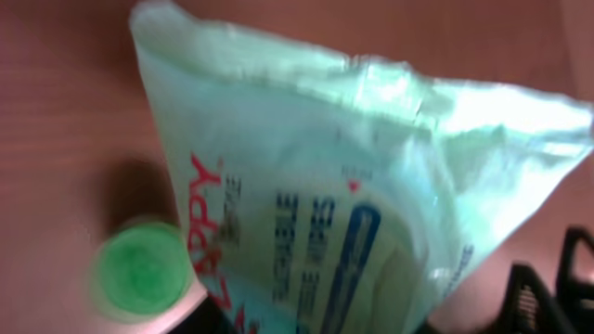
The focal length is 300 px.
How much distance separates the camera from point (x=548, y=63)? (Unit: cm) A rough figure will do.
61
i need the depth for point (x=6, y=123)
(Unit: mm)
234
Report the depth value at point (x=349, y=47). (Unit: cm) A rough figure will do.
38
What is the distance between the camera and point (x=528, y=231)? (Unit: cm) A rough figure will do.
55
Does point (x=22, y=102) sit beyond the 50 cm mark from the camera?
No.
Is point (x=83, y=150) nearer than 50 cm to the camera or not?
Yes.
